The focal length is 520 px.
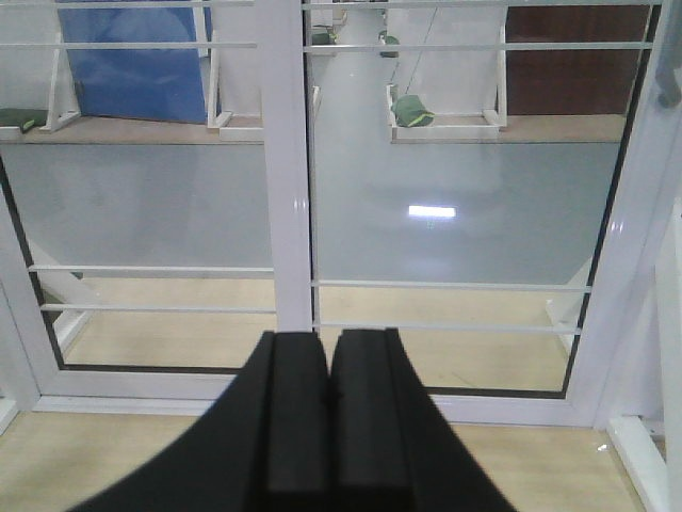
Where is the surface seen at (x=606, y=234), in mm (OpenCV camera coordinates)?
(530, 3, 1014)

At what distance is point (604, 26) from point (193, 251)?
2.868 feet

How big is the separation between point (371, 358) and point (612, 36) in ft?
3.155

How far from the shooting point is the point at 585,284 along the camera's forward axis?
42.61 inches

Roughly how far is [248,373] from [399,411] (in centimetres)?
2.9

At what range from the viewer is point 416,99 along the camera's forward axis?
942mm

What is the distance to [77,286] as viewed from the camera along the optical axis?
1.213m

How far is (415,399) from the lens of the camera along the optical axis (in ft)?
0.295

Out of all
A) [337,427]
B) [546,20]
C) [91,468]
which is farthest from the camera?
[91,468]

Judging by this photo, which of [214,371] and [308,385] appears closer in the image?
[308,385]

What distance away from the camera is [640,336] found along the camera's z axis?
110.9cm

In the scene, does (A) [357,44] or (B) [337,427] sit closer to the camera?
(B) [337,427]

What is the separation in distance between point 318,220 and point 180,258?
1.058 ft

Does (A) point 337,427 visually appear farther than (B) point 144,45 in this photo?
No

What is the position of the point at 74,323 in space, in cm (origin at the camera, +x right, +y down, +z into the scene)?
(-61.2, 21.9, 127.9)

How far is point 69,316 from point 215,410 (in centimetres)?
132.9

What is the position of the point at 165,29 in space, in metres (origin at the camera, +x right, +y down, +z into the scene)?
(-0.285, -0.356, 0.931)

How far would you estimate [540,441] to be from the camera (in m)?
1.199

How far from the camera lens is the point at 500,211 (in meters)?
1.030

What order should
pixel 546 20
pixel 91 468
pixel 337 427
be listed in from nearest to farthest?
pixel 337 427, pixel 546 20, pixel 91 468

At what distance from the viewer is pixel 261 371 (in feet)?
0.321

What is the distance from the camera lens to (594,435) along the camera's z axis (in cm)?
120.8

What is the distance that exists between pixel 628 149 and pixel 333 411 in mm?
1018
